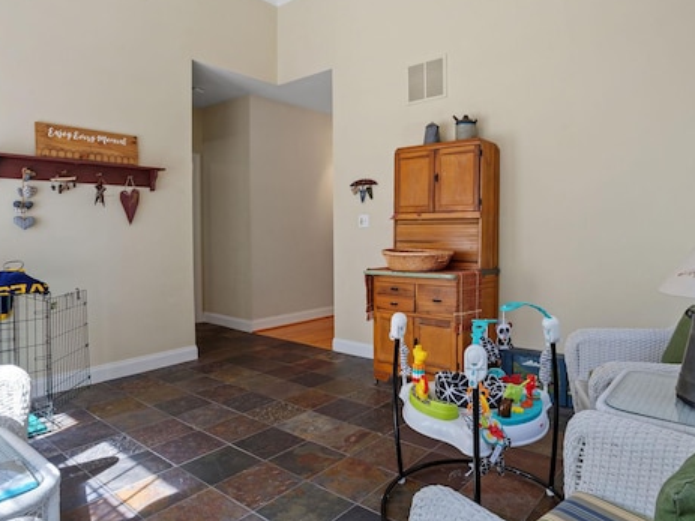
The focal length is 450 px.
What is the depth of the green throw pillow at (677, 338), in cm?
218.9
